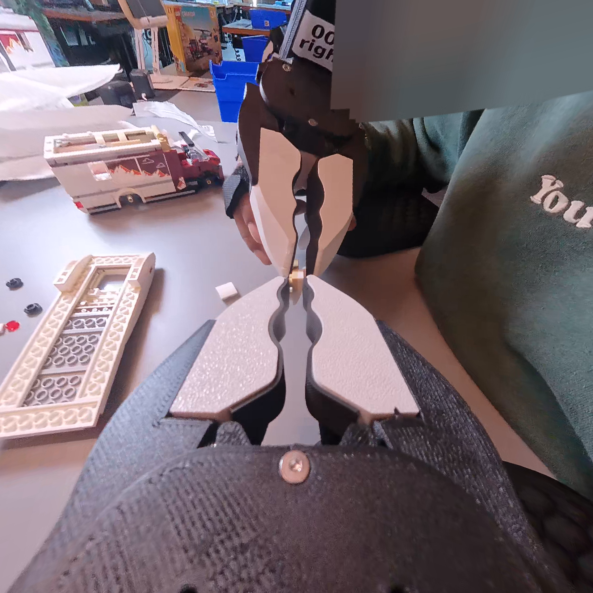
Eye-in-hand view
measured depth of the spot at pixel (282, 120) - 0.161 m
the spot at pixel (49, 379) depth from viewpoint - 0.169 m
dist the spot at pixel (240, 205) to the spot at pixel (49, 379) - 0.176 m
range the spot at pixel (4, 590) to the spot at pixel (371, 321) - 0.209 m
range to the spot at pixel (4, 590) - 0.116 m
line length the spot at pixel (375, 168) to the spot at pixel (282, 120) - 0.186 m
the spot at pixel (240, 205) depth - 0.178 m
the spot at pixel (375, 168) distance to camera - 0.306 m
